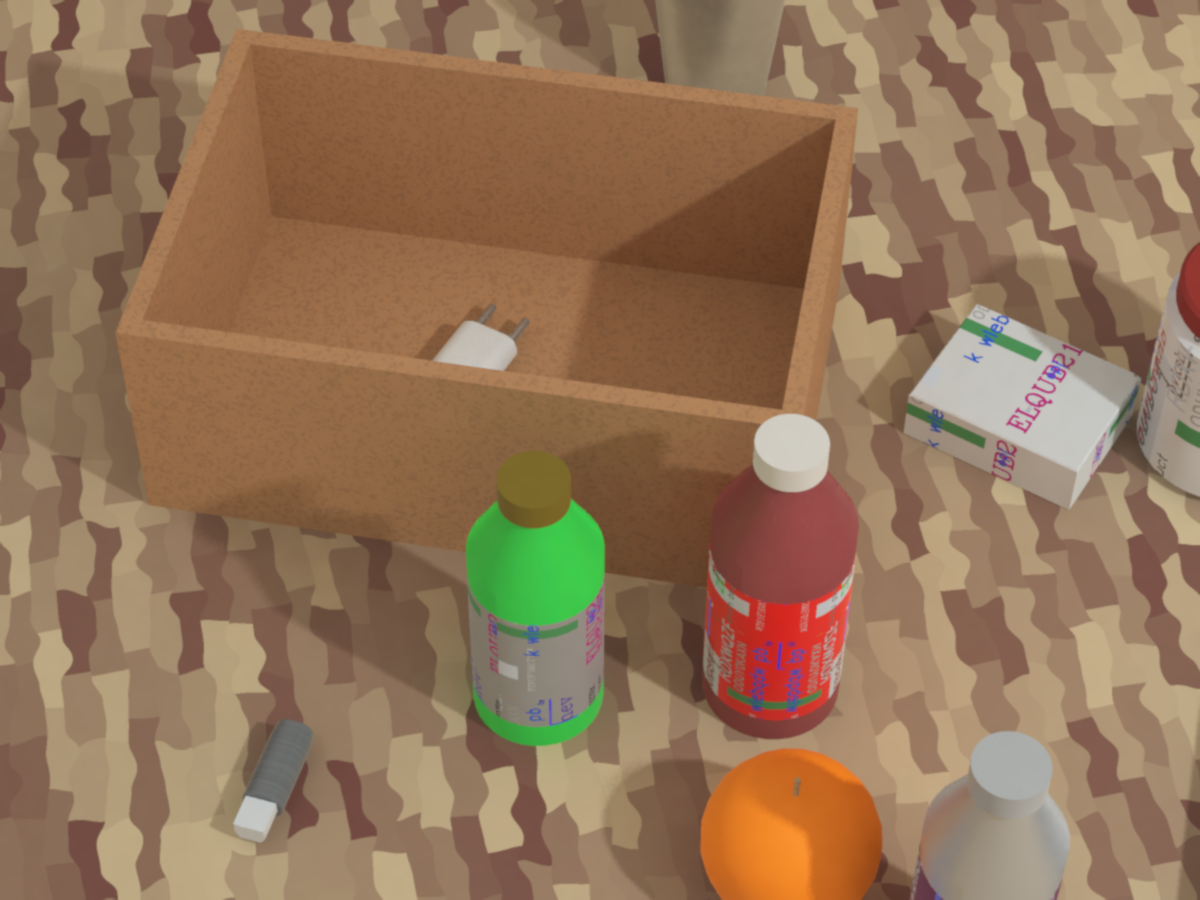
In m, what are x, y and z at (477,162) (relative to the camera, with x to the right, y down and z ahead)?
(-0.060, -0.141, 1.350)

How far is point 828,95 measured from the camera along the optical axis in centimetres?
147.1

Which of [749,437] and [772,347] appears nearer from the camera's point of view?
[749,437]

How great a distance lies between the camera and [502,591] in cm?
112.6

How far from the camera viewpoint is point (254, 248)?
1.381m

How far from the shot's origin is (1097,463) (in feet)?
4.272

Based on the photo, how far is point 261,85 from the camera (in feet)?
4.385

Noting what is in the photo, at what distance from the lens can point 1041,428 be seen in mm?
1284

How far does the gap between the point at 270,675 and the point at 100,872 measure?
120mm

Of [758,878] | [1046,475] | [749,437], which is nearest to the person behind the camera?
[758,878]

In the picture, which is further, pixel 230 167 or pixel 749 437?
pixel 230 167

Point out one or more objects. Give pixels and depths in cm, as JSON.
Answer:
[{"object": "bottle", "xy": [995, 828], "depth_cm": 102.1}]

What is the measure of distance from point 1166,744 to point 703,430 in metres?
0.247

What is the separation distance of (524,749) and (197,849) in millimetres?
147

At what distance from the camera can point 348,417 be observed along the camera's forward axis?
1.213 m

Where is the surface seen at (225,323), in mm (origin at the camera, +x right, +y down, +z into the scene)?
(-183, -62, 1345)

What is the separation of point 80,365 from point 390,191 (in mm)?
176

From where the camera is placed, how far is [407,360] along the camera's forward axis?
1188 millimetres
